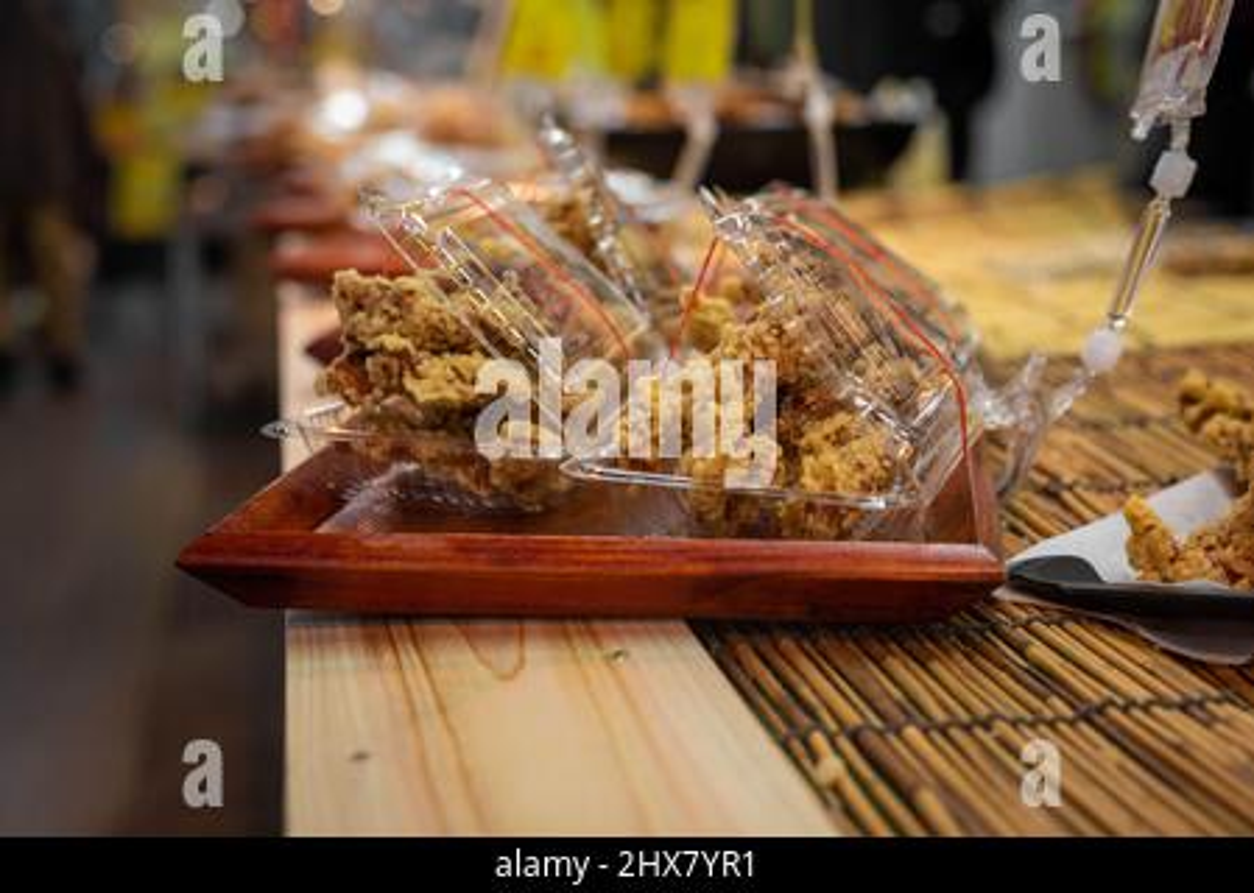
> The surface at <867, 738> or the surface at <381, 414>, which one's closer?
surface at <867, 738>
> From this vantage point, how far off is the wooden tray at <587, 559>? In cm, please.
76.5
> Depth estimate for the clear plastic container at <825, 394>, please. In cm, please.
80.8
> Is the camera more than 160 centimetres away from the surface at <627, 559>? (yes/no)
no
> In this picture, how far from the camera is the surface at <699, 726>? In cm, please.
71.5
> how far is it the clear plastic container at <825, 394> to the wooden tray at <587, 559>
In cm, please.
11.9
